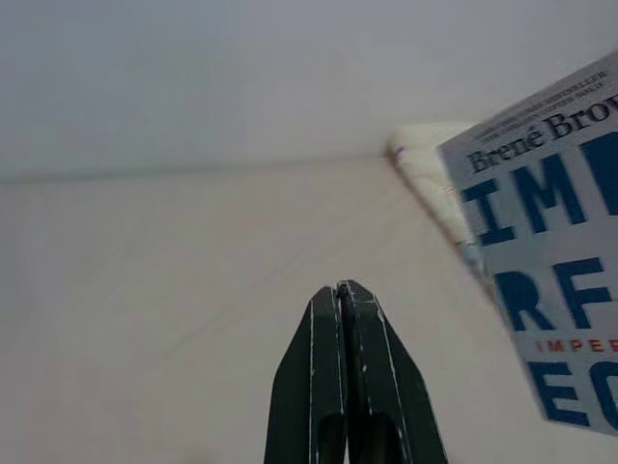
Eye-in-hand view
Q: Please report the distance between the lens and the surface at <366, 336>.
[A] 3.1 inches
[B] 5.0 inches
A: A
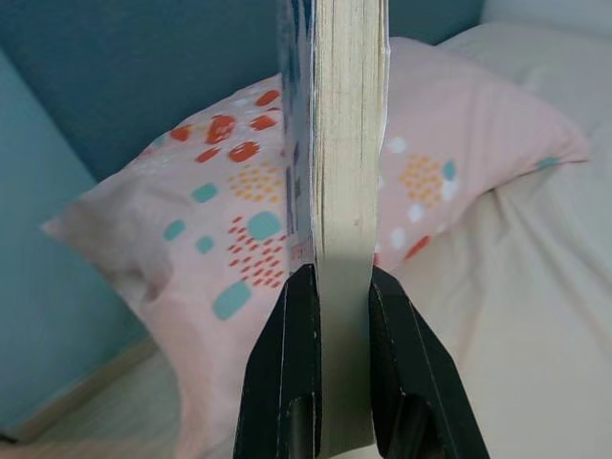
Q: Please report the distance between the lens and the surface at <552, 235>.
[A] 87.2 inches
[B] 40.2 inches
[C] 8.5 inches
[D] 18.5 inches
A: D
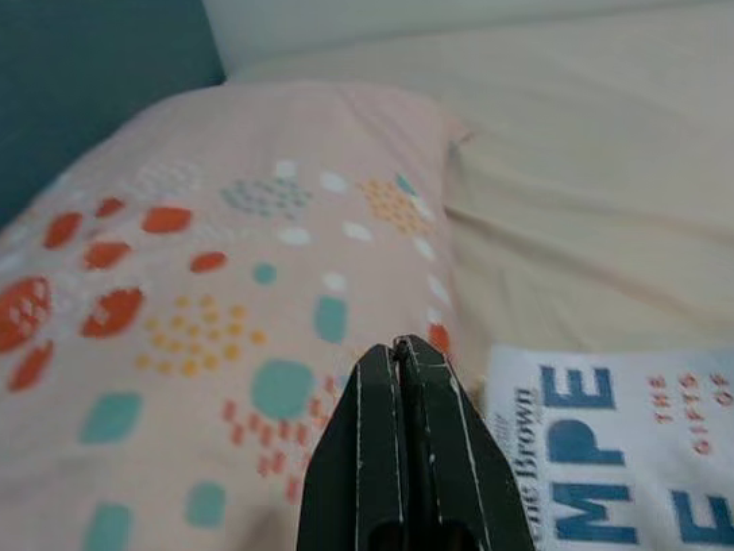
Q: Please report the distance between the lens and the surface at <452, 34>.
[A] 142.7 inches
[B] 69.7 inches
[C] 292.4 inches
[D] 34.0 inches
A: D
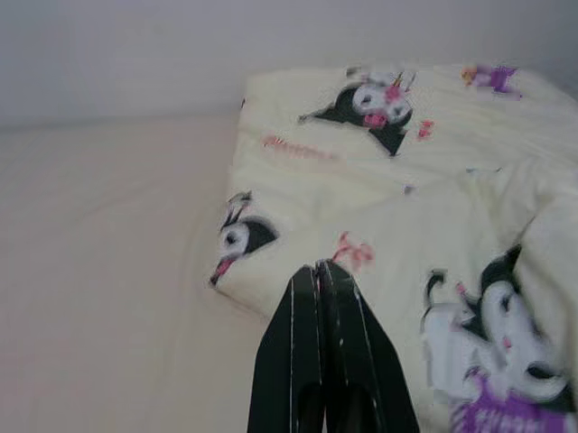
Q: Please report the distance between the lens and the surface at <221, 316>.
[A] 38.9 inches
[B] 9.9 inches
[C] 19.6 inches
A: C
